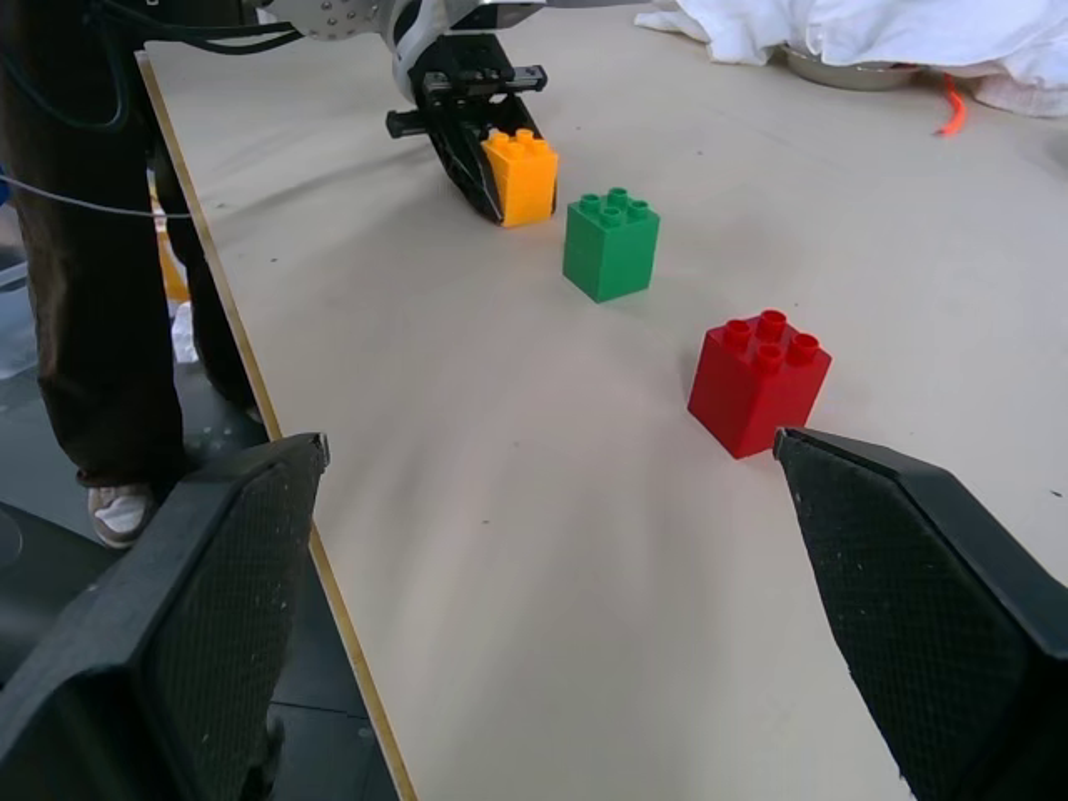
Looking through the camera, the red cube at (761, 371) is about 8.5 inches away.
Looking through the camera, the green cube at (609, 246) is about 11.5 inches away.
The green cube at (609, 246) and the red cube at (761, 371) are 4.1 inches apart.
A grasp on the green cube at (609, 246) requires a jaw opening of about 1.6 inches.
